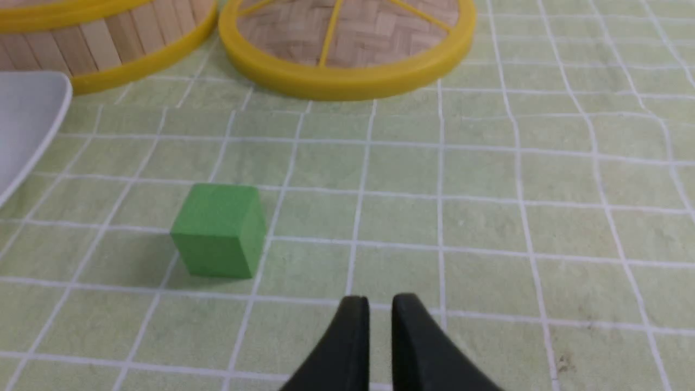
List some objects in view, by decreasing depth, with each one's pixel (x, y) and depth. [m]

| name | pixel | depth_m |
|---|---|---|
| yellow woven basket | [329, 50] | 0.374 |
| yellow woven basket | [100, 45] | 0.365 |
| white plate | [34, 105] | 0.346 |
| green cube | [219, 230] | 0.234 |

